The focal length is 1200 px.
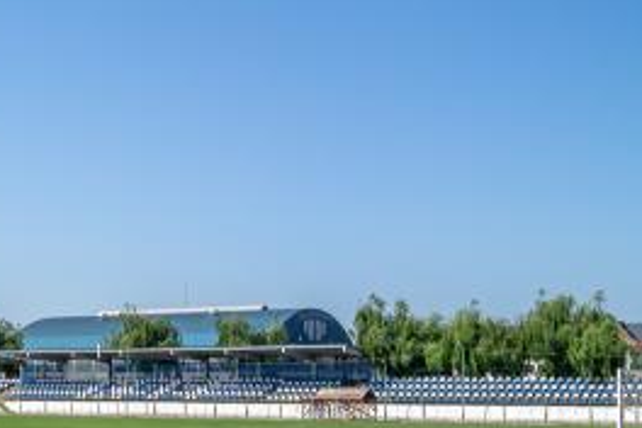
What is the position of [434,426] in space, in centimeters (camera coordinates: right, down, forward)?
(494, 931, 5231)

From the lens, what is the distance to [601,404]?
56.2 m

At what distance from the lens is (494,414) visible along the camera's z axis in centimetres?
5855

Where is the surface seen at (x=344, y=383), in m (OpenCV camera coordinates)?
(1.44, 10.56, 74.75)

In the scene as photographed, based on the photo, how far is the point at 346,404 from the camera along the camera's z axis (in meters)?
63.9

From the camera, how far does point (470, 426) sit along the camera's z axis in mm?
51823

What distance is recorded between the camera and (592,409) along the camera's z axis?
180 feet

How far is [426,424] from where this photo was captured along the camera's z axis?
55008 millimetres

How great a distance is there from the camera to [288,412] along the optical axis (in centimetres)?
6510

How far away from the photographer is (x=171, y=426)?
51955 millimetres

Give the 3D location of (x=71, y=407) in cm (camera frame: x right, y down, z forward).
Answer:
(-1582, 1225, 7515)

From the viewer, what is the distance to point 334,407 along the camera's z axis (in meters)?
64.2
